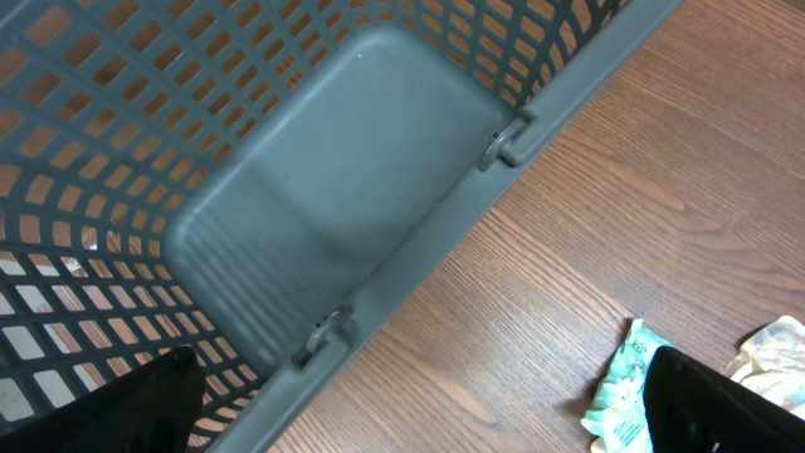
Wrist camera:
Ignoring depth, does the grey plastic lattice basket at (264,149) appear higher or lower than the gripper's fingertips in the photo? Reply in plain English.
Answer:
The grey plastic lattice basket at (264,149) is higher in the photo.
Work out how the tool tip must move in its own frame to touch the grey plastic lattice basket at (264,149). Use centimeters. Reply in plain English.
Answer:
Using the gripper's own axes, the move from the fingertips to the grey plastic lattice basket at (264,149) is 15.4 cm left, 4.8 cm down and 36.9 cm forward.
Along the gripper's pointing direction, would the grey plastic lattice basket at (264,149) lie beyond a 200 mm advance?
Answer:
Yep
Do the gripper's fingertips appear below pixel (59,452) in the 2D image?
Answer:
Nope.
